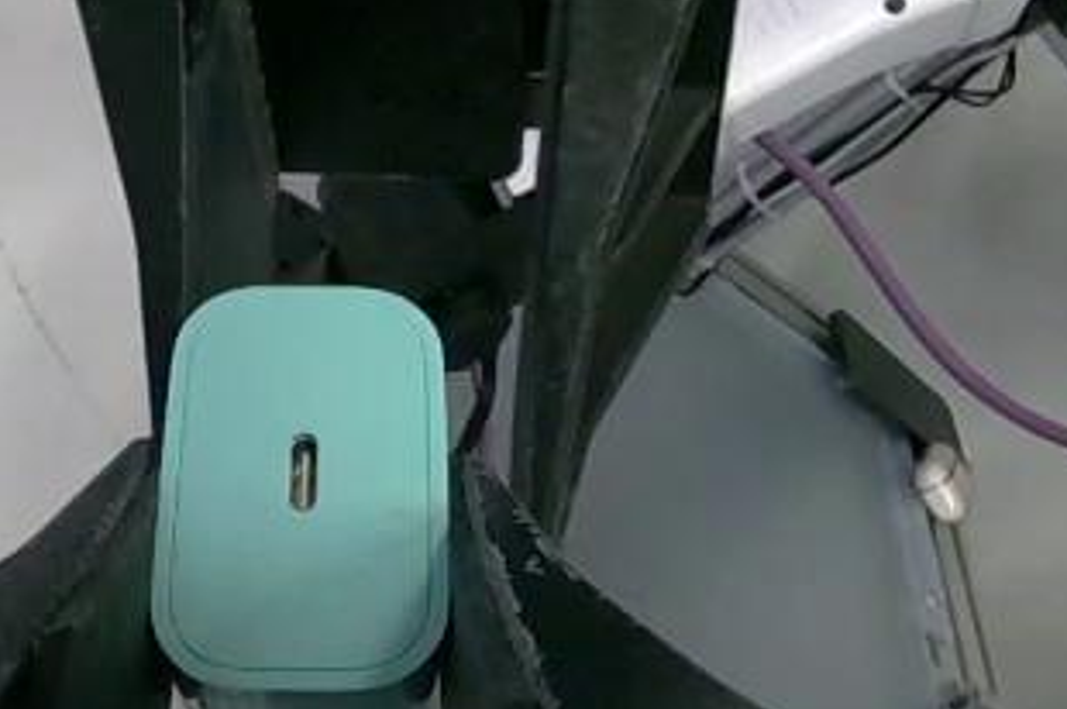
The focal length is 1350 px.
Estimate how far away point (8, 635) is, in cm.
8.9
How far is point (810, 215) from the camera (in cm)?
93.8
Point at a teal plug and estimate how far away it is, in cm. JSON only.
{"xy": [301, 586], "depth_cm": 10.1}
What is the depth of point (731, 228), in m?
0.83
